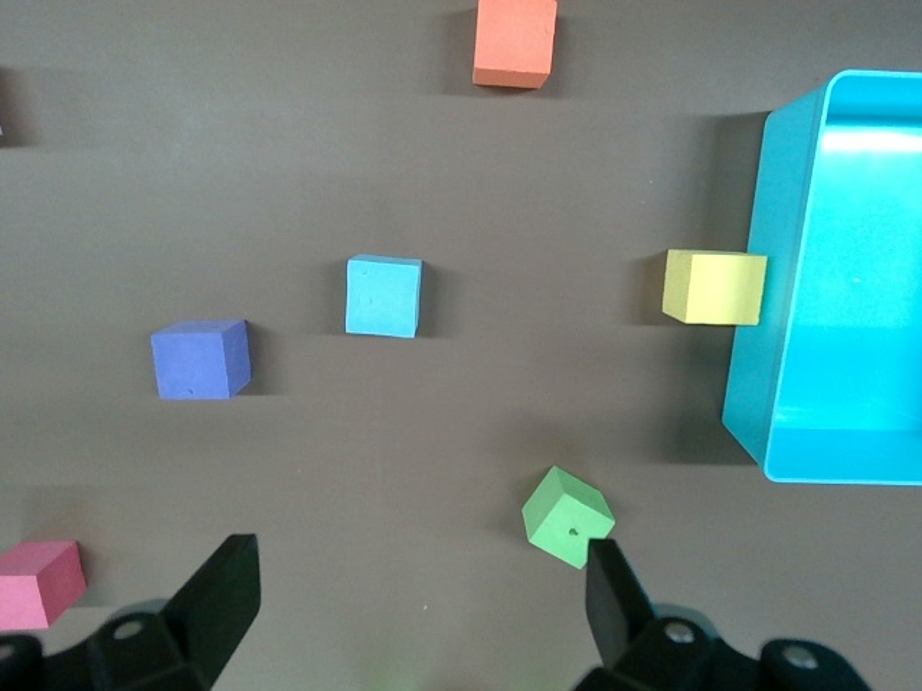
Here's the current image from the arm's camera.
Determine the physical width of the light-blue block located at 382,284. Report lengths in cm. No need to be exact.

around 6 cm

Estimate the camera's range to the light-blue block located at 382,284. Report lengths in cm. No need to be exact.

around 47 cm

